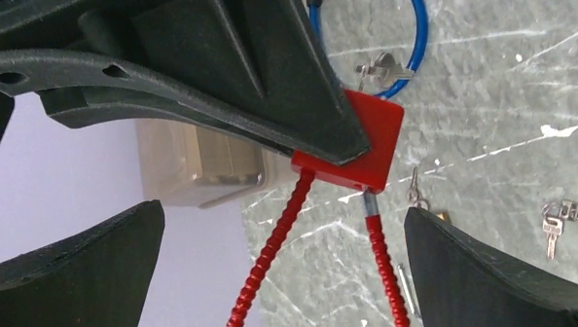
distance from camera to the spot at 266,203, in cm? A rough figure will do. I'd estimate 77 cm.
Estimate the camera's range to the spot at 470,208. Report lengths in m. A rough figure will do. Around 0.46 m.
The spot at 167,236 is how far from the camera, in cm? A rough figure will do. About 74 cm from the camera.
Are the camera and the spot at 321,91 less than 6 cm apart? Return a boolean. False
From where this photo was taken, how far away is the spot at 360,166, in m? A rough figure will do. Looks like 0.14 m.
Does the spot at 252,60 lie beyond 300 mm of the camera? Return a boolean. False
